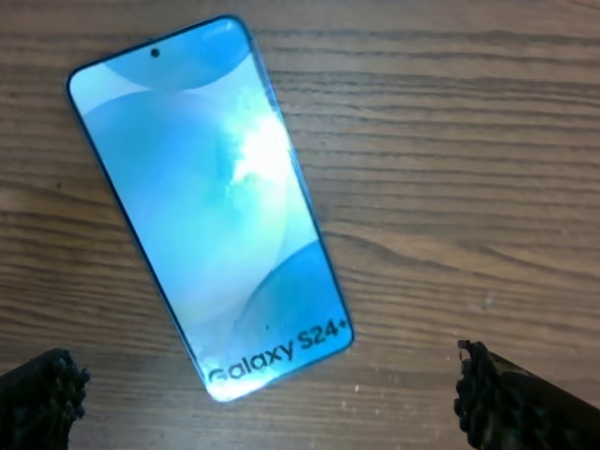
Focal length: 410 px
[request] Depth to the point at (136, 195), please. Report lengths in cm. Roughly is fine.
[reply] That's 16 centimetres.
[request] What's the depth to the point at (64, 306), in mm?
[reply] Around 170 millimetres.
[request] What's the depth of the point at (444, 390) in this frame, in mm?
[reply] Depth: 226 millimetres.
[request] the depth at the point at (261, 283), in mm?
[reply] I'd estimate 180 millimetres.
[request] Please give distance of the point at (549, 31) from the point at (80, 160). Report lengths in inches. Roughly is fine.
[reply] Estimated: 9 inches.
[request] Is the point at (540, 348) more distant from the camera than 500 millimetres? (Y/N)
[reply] N
